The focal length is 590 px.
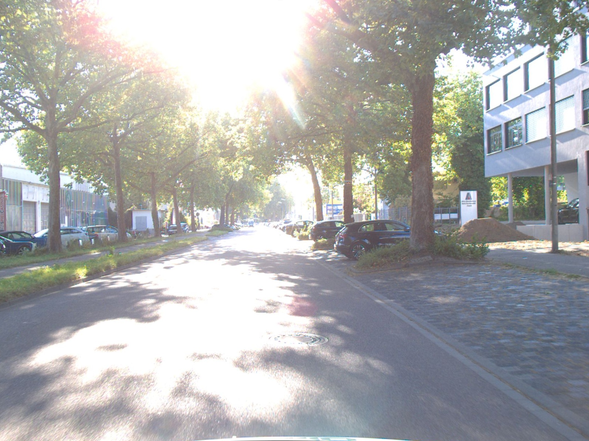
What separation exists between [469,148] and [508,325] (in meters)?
69.1

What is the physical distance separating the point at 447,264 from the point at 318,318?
8598 mm

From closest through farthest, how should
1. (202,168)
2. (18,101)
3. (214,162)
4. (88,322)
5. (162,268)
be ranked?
(88,322), (162,268), (18,101), (214,162), (202,168)

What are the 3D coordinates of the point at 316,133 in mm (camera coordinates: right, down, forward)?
(1415, -5319, 38087)

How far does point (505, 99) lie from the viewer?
4385cm

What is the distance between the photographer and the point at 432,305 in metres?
10.2

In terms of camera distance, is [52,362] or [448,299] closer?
[52,362]

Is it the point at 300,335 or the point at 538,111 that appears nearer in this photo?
the point at 300,335

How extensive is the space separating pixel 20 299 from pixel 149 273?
231 inches

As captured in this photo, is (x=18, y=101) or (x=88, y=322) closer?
(x=88, y=322)

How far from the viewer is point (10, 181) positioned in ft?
188

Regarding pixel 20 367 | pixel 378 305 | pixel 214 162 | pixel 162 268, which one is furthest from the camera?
pixel 214 162

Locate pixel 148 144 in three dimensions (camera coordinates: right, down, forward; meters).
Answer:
(-11.07, -5.48, 44.67)

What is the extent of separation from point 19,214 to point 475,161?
172 feet

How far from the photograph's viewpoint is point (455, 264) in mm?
16707

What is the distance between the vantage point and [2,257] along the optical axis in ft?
77.3

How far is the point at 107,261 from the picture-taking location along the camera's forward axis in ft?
65.7

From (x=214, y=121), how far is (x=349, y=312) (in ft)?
130

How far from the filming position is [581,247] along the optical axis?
64.4 ft

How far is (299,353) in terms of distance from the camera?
684cm

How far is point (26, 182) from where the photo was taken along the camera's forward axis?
61676mm

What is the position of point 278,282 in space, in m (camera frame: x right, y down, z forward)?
(-0.40, 1.45, 14.69)

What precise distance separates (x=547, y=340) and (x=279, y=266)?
12813 millimetres
